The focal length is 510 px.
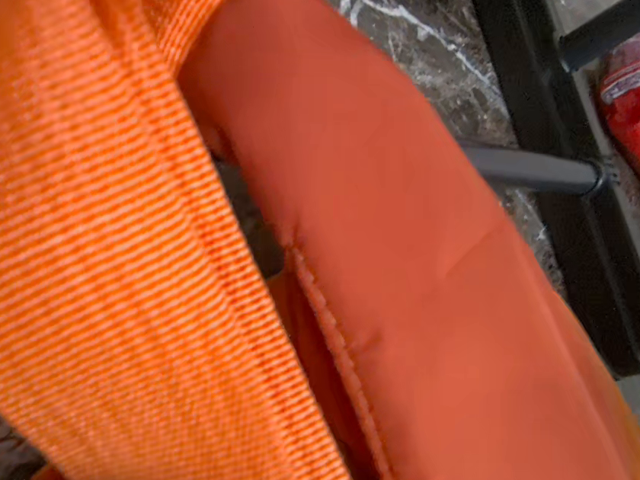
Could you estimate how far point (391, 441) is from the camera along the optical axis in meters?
0.117

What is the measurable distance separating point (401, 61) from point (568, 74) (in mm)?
128

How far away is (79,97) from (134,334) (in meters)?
0.033

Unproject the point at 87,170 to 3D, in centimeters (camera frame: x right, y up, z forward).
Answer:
(-3.3, 0.9, 7.0)

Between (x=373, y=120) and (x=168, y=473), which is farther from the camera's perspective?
(x=373, y=120)

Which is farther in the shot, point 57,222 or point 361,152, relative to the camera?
point 361,152

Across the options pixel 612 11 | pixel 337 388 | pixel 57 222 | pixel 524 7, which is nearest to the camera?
pixel 57 222

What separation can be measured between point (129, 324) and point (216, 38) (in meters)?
0.068

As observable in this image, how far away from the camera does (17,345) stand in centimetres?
6.8

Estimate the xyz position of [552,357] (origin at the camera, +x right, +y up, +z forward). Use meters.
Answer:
(0.067, -0.033, 0.159)

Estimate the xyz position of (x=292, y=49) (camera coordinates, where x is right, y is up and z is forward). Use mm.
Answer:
(-7, 40, 120)

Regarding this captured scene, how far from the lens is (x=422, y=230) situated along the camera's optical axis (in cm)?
13.5

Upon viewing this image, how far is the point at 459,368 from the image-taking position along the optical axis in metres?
0.133

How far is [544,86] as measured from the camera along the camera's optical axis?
0.365m

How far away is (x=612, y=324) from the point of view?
1.090 feet

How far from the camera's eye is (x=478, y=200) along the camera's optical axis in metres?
0.150

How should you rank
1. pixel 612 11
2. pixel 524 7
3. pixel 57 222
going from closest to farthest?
1. pixel 57 222
2. pixel 612 11
3. pixel 524 7

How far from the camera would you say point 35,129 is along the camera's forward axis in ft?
0.222

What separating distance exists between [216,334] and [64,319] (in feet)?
0.074

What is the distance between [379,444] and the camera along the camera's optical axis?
0.381 ft

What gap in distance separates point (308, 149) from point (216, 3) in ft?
0.118

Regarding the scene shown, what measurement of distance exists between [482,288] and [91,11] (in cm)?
11.3

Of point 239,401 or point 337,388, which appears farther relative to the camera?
point 337,388
